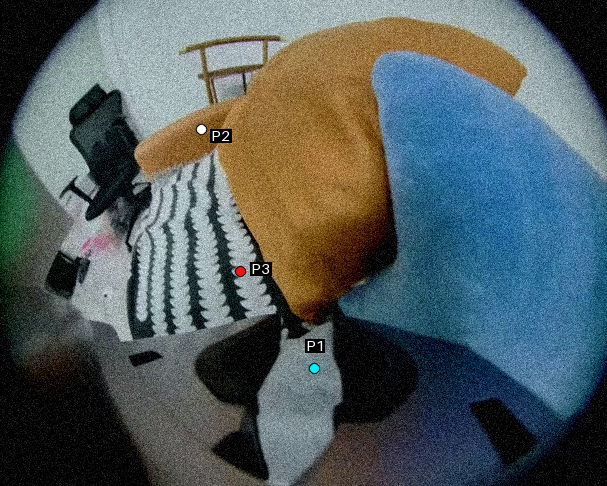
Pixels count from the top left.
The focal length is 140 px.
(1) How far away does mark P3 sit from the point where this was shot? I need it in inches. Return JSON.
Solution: {"value_in": 8.4}
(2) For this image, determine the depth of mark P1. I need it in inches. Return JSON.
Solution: {"value_in": 6.0}
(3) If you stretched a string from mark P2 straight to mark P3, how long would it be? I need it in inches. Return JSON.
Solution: {"value_in": 20.6}
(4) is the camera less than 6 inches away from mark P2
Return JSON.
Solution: {"value": false}
